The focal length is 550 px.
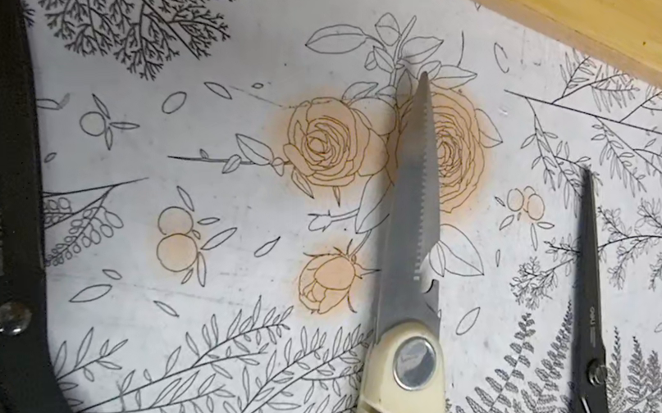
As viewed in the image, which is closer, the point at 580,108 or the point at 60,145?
the point at 60,145

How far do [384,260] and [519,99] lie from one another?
3.13 inches

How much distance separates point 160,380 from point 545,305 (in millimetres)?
138

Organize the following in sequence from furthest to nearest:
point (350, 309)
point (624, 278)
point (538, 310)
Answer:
point (624, 278)
point (538, 310)
point (350, 309)

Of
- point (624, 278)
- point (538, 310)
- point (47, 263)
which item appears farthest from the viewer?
point (624, 278)

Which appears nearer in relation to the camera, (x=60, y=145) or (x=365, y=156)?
(x=60, y=145)

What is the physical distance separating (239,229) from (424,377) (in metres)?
0.07

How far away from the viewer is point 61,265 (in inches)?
5.58

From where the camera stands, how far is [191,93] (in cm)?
15.3

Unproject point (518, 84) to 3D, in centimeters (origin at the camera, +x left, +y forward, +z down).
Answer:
(-7.1, 20.0, -4.3)

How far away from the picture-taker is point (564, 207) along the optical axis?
21.0cm

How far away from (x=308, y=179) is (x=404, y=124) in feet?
0.12

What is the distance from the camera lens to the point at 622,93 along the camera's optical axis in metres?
0.22

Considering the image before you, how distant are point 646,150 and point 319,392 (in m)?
0.17

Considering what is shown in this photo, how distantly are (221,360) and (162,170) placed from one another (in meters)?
0.05

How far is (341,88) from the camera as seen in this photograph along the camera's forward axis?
170 mm

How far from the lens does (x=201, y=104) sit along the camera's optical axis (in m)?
0.15

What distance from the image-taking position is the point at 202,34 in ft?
0.50

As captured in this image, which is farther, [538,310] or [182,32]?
[538,310]

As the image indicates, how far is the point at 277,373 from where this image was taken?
0.16 meters

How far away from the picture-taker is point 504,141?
0.647 feet

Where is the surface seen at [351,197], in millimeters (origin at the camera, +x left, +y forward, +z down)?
(-7, 172, -3)

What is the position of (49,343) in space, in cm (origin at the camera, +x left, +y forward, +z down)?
(6.6, 14.1, 3.0)
